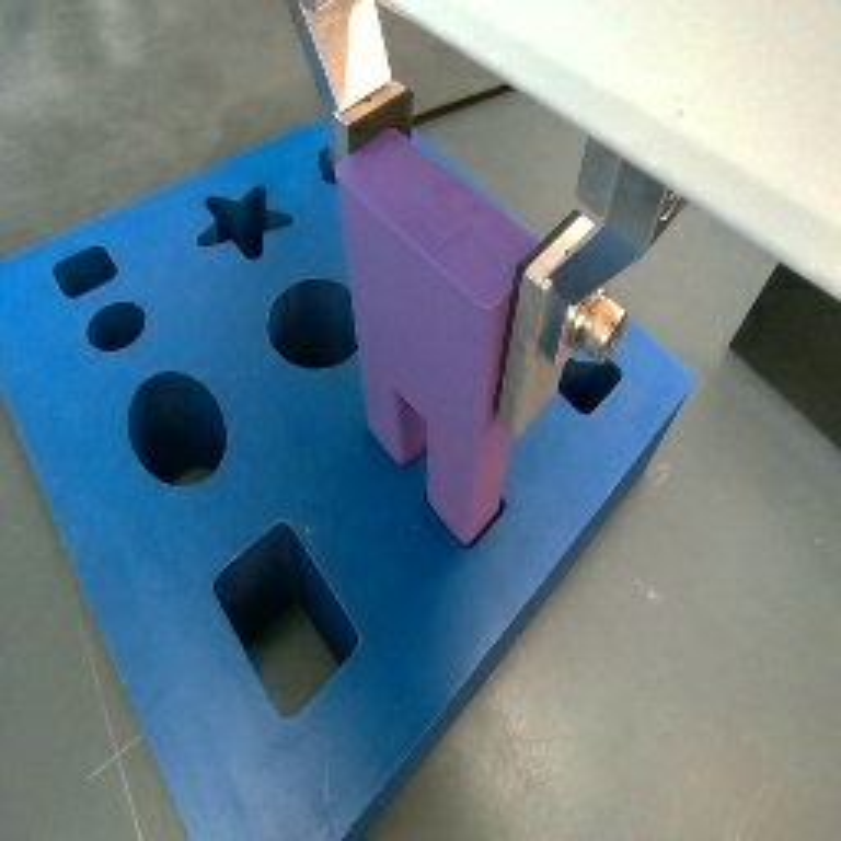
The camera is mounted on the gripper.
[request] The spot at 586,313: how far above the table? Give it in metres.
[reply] 0.134 m
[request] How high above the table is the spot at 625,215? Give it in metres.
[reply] 0.155 m
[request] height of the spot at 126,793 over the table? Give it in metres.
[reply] 0.000 m
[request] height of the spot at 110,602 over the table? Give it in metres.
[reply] 0.050 m
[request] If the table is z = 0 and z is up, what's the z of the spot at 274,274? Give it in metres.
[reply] 0.050 m
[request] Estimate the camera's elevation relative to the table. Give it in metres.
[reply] 0.207 m
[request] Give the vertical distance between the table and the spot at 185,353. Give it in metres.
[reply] 0.047 m
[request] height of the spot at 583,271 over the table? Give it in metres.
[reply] 0.142 m
